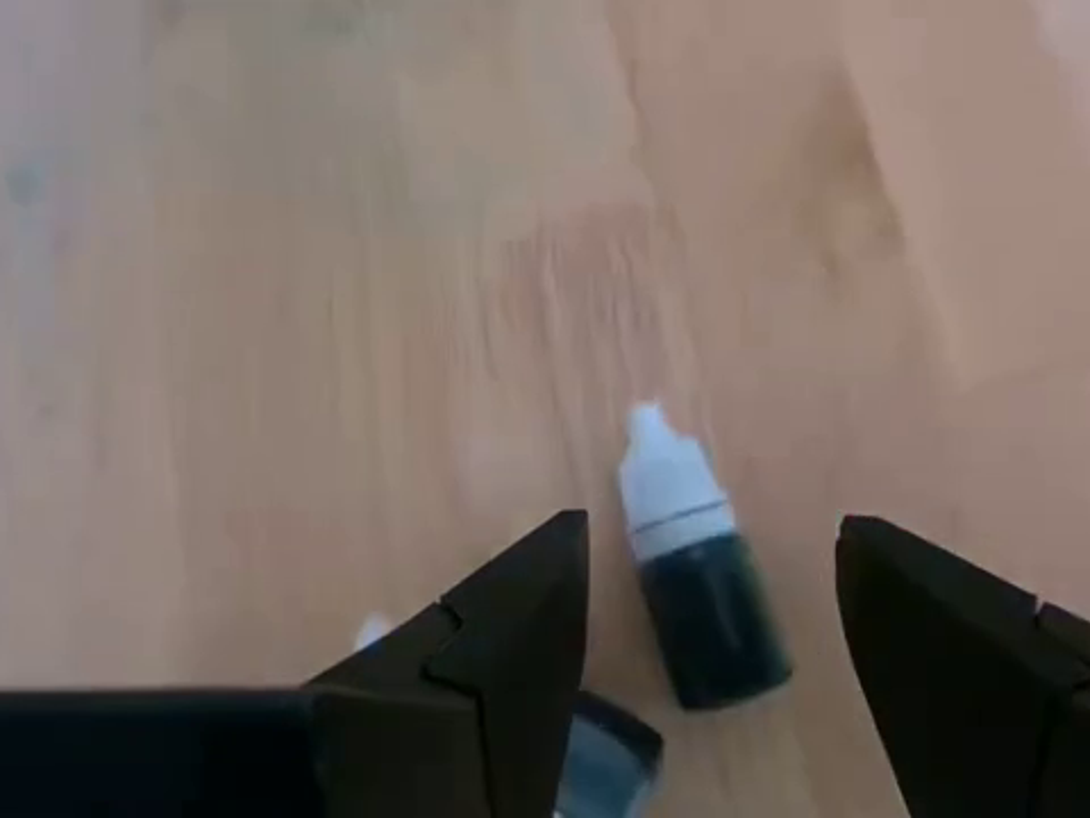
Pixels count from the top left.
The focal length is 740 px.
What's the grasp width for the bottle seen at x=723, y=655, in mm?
16
